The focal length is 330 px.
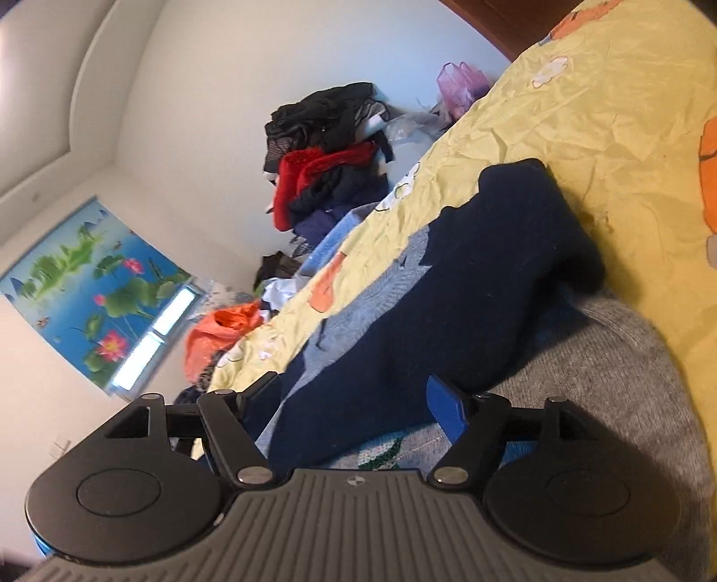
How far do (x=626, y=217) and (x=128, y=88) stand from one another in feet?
10.80

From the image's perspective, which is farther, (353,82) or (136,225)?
(136,225)

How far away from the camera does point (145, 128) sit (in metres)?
2.20

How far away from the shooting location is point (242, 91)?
191.2 cm

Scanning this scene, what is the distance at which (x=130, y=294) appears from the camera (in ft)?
6.84

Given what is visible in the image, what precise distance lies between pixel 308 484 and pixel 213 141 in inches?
106.90

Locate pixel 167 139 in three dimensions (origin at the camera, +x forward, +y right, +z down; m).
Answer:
(2.243, -1.563, -1.338)

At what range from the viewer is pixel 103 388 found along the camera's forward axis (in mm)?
1656

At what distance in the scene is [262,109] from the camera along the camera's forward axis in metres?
1.98

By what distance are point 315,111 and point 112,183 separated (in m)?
2.25

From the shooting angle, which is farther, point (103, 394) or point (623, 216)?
point (103, 394)

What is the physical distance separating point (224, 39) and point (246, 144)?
0.85 meters

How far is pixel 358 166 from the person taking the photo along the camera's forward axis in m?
1.55

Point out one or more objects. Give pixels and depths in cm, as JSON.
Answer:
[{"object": "orange bag", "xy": [218, 331], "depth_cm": 95.7}, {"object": "purple bag", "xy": [460, 84], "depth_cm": 139.6}]

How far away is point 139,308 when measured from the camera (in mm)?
2080

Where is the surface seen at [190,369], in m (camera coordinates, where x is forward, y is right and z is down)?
(1.094, -0.597, 0.256)

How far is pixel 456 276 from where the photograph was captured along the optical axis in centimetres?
18.9

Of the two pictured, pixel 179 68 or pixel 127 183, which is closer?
pixel 179 68
